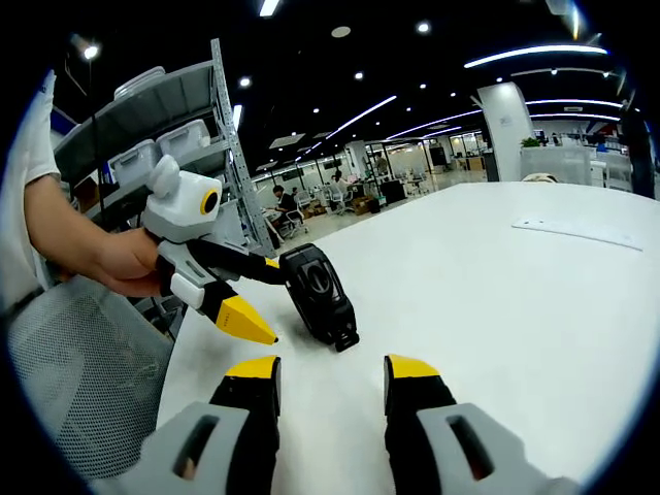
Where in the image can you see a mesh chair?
(84, 361)

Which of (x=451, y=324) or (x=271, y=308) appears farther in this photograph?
(x=271, y=308)

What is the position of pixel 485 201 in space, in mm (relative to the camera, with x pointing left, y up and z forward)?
(-428, 150, 495)

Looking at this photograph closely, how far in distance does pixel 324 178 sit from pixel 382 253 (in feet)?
17.744

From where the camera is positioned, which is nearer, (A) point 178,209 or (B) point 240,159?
(A) point 178,209

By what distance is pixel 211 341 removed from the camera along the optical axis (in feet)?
0.826

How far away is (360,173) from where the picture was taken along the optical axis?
17.215ft

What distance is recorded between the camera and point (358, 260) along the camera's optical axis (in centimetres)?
37.9

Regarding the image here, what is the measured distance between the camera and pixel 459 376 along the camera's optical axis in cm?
11.5

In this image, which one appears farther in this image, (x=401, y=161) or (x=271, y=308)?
(x=401, y=161)

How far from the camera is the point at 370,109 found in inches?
168.80

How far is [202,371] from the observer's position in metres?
0.191

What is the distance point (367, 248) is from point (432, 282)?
197 millimetres

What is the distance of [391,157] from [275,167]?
3019 mm

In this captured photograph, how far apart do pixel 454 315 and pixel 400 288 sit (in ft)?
0.279

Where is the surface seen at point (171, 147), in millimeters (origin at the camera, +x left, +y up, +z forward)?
(862, 570, 821)

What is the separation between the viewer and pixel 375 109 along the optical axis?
14.506 ft

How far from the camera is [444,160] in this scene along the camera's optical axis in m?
4.799

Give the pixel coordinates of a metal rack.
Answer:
(145, 108)
